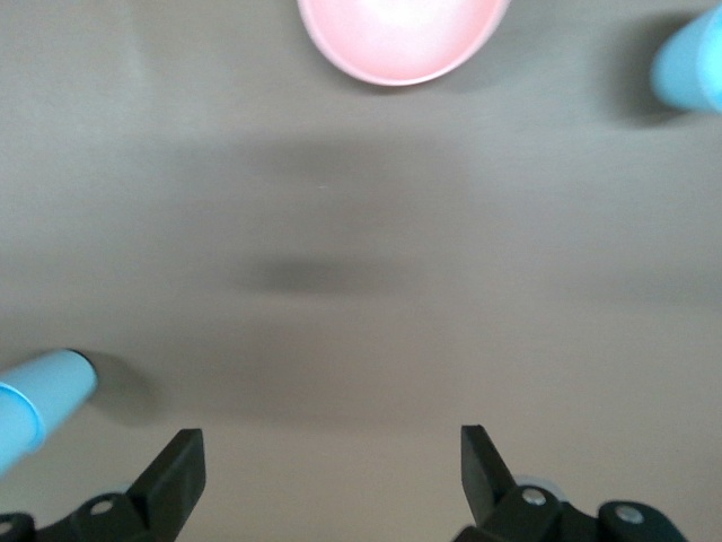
The z-distance from the camera to the bright sky-blue plastic cup seen at 688,62 is 27.2 centimetres.
The lateral correction needed for the bright sky-blue plastic cup seen at 688,62 is to the right.
